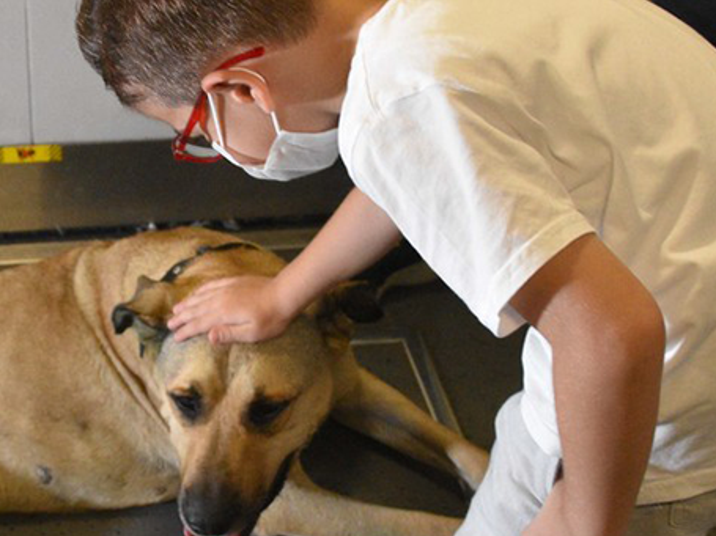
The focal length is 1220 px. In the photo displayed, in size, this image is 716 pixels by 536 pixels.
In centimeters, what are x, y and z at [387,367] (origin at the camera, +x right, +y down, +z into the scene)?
(7, 27, 329)

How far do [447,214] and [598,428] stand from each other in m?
0.29

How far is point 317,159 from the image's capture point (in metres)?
1.80

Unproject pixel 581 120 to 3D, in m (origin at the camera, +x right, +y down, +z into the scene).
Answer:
(0.25, -0.17, 1.45)

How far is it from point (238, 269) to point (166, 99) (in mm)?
839

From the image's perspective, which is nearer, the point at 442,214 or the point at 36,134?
the point at 442,214

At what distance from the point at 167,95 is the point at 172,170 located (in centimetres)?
199

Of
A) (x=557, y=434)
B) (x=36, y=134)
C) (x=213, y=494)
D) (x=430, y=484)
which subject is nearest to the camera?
(x=557, y=434)

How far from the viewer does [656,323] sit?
135 centimetres

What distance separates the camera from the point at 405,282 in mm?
3599

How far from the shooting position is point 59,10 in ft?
10.7

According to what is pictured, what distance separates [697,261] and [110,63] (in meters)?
0.81

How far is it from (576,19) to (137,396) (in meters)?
1.39

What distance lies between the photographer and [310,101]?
163 centimetres

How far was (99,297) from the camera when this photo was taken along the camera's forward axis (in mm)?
2621

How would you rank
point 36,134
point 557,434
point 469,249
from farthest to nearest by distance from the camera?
point 36,134 → point 557,434 → point 469,249

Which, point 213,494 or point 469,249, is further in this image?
point 213,494

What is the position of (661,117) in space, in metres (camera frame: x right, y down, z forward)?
(0.35, -0.18, 1.52)

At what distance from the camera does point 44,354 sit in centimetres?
255

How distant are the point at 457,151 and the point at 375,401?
1602 mm

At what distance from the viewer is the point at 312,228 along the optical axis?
3.81m

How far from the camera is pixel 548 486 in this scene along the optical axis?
5.61 ft
